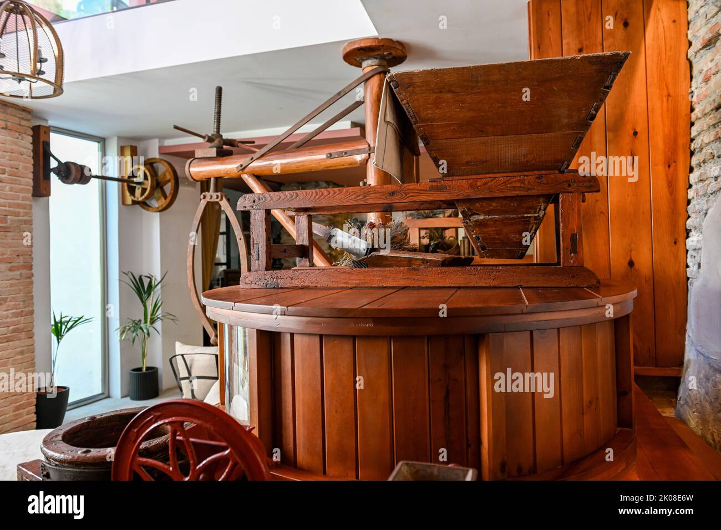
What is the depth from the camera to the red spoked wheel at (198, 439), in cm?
120.8
